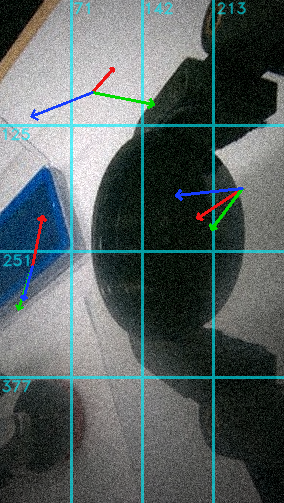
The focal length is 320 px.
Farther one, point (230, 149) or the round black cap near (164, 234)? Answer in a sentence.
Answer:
I think point (230, 149).
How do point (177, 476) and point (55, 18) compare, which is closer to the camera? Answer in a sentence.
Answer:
Point (177, 476) is closer to the camera.
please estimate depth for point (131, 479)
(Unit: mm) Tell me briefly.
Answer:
Maybe 162 mm.
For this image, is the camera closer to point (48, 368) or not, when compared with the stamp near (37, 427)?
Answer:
No.
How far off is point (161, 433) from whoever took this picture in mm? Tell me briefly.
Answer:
159 mm or so.
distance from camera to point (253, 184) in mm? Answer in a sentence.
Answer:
The depth is 168 mm.
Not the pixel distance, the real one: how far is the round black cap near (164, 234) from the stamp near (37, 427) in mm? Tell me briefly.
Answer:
approx 142 mm
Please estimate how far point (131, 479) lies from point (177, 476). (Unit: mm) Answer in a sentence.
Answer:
I get 29 mm.
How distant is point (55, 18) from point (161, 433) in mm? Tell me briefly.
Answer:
Straight line: 416 mm.
